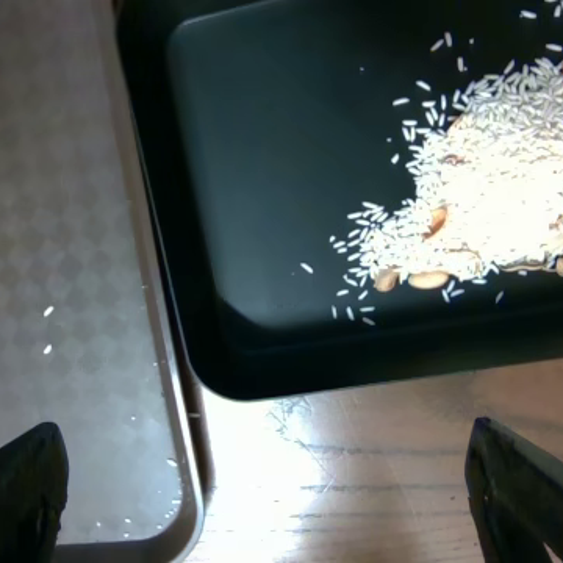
How much more must the gripper move forward for its fingers to be level with the black tray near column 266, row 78?
Options: 110 mm | 184 mm | 310 mm
184 mm

Side offset from my fingertips to the black tray?
Right 4 mm.

For the gripper to line up with the black tray, what vertical move in the gripper's frame is needed?
Options: down 58 mm | up 58 mm
up 58 mm

